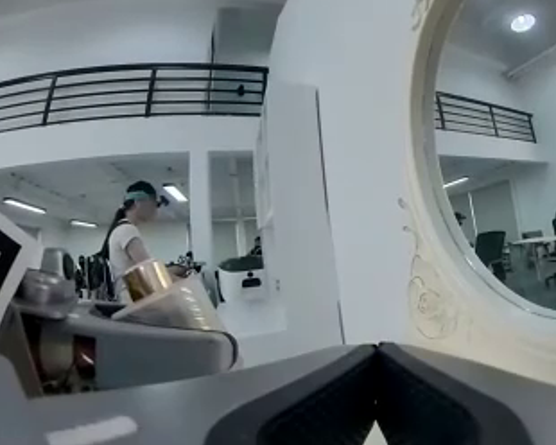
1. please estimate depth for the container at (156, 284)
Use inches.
Roughly 7.4 inches.
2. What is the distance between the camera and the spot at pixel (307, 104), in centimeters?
Roughly 126.2 centimeters.
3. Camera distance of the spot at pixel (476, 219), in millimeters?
Roughly 369 millimeters.
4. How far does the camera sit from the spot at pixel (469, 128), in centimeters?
Roughly 36.7 centimeters.
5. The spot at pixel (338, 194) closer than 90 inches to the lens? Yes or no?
Yes.
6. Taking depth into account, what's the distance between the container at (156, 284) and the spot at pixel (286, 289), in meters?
Roughly 0.995 meters.
